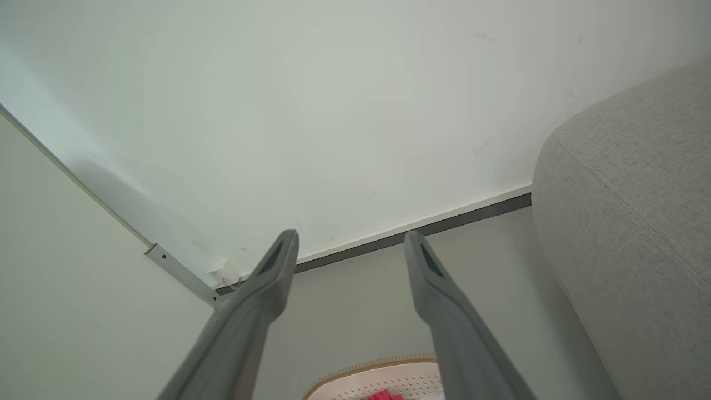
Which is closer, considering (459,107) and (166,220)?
(459,107)

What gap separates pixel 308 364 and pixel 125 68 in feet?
2.83

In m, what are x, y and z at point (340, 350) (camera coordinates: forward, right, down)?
(0.676, -0.036, 0.324)

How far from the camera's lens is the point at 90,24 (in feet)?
1.90

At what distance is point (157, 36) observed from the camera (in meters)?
0.58

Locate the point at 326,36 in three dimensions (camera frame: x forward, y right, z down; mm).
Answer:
(544, -57, -373)

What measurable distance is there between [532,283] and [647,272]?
38.7 centimetres

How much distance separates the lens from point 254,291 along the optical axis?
0.08 meters

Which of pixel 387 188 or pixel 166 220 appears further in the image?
pixel 166 220

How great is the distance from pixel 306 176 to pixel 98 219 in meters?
0.59

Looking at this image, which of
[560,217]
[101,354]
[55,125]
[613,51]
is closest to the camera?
[560,217]

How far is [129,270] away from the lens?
0.76 m

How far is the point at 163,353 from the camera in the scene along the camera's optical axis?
769 mm

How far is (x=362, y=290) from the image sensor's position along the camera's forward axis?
795 millimetres

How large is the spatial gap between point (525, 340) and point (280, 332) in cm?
65.5

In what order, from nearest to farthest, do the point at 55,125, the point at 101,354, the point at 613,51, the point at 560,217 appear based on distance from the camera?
the point at 560,217
the point at 613,51
the point at 101,354
the point at 55,125

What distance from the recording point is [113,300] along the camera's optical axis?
0.70 meters

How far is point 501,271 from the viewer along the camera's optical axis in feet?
2.02

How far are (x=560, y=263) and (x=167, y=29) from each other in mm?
870

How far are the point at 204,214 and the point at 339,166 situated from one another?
511mm

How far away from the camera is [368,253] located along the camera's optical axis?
903 mm

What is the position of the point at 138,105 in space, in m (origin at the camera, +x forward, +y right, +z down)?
(0.691, -0.567, -0.302)

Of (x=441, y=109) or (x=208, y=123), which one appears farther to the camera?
(x=208, y=123)
